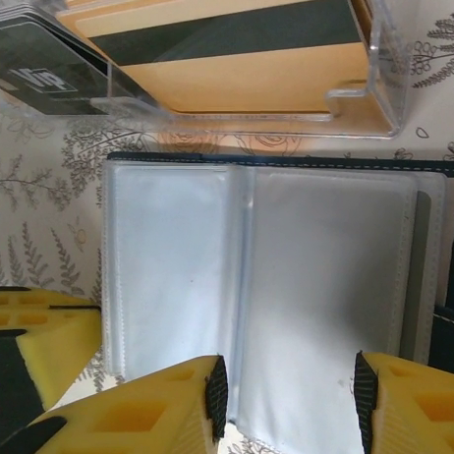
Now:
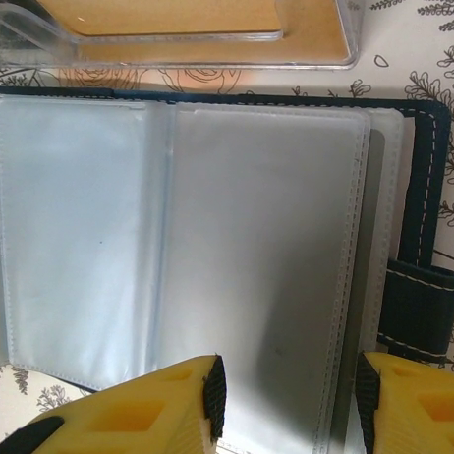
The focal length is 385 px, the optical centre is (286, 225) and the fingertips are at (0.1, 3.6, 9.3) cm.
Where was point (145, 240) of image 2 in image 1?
[227, 280]
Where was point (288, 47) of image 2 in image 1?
[339, 123]
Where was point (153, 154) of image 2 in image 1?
[233, 208]
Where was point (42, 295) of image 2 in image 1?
[147, 322]
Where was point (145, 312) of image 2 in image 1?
[227, 341]
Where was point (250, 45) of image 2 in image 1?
[307, 122]
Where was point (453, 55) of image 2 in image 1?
out of view
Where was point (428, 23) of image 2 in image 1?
out of view
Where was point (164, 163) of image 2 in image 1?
[242, 215]
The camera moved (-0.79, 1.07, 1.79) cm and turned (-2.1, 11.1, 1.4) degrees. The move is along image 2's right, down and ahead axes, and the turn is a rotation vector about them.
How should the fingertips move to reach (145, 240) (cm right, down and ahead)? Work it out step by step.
Same point in image 1: (227, 280)
Lens distortion: small
Without the rotation = (227, 280) rotated by (2.1, -11.1, -1.4) degrees = (149, 270)
Disparity in y = 270 - 240 = 30 px
Pixels from centre = 270 - 225 = 45 px
Depth = (focal length · move down - pixels from centre · move ahead) / disparity = (385 · 1.07 - 45 · 1.79) / 30 = (411.95 - 80.55) / 30 = 331.4 / 30 = 11.0 cm
Right of the camera = (x - centre x) · depth / focal length = (145 - 286) · 11.0 / 385 = -4.0 cm
Down from the camera = (y - centre y) · depth / focal length = (240 - 225) · 11.0 / 385 = 0.4 cm
From the fingertips = (right, down, depth) - fingertips = (-4.0, 0.4, 11.0) - (0.1, 3.6, 9.3) = (-4.1, -3.2, 1.7) cm
Is that point where the fingertips would close? no
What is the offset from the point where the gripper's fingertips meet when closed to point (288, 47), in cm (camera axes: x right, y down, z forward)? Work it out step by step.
Same point in image 1: (339, 123)
Lens distortion: small
Without the rotation = (339, 123) rotated by (2.1, -11.1, -1.4) degrees = (262, 108)
Disparity in y = 108 - 47 = 61 px
Pixels from centre = 108 - 225 = -117 px
Depth = (focal length · move down - pixels from centre · move ahead) / disparity = (385 · 1.07 - (-117) · 1.79) / 61 = (411.95 - (-209.43)) / 61 = 621.38 / 61 = 10.2 cm
Right of the camera = (x - centre x) · depth / focal length = (288 - 286) · 10.2 / 385 = 0.1 cm
Down from the camera = (y - centre y) · depth / focal length = (47 - 225) · 10.2 / 385 = -4.7 cm
From the fingertips = (right, down, depth) - fingertips = (0.1, -4.7, 10.2) - (0.1, 3.6, 9.3) = (0.0, -8.3, 0.9) cm
Is that point where the fingertips would close? no
